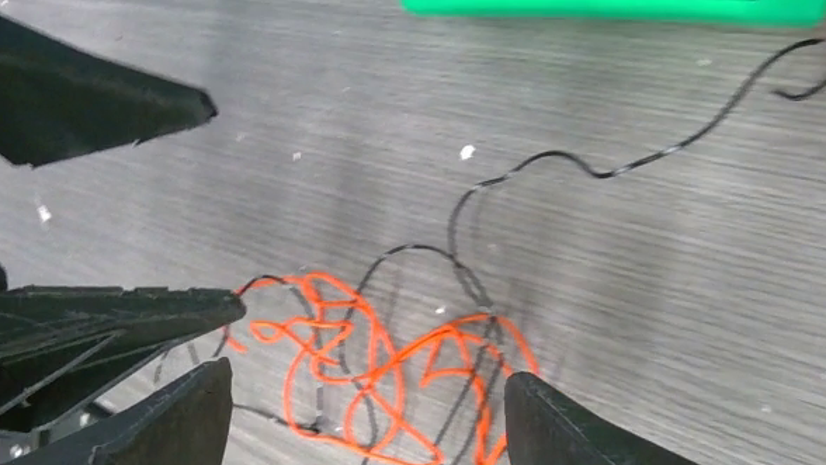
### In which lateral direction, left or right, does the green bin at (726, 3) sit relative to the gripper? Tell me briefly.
The green bin at (726, 3) lies to the gripper's right.

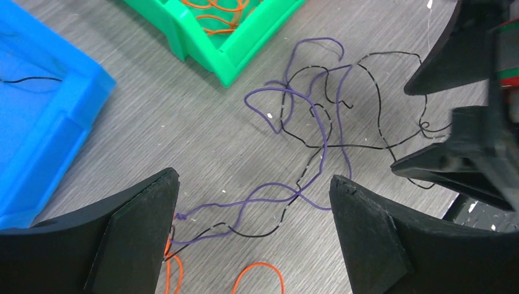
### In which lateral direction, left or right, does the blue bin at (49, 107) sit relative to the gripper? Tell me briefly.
The blue bin at (49, 107) lies to the gripper's left.

